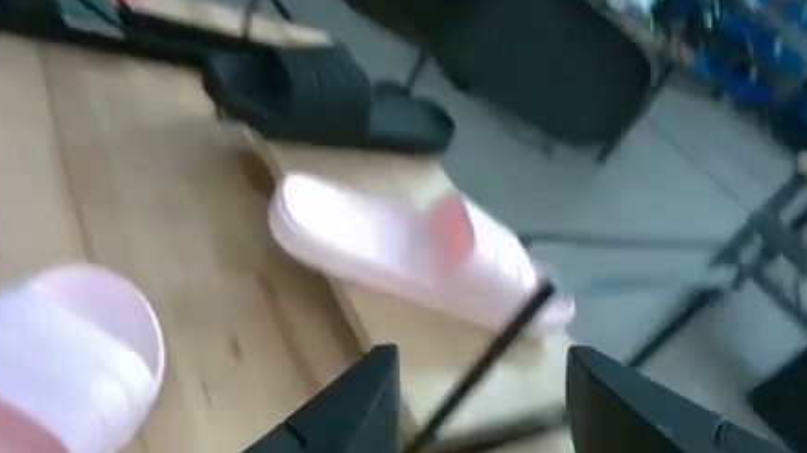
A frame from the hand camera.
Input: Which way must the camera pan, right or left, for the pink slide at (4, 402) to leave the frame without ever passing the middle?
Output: right
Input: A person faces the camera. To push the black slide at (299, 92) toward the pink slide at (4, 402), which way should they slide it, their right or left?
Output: right
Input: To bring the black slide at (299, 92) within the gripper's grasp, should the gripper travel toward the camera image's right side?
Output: no
